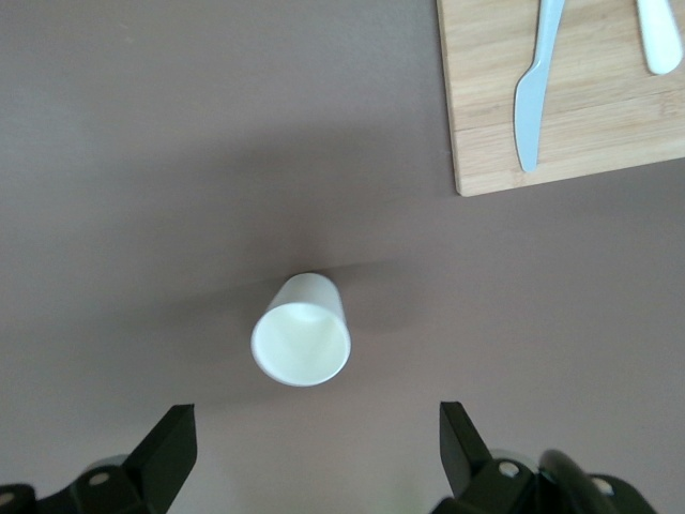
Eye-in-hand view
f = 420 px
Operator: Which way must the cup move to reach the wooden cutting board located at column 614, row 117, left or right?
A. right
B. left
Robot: A. right
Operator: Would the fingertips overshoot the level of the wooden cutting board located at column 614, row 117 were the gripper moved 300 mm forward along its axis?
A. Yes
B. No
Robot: A. Yes
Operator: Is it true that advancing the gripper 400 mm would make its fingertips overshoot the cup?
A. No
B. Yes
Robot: B. Yes
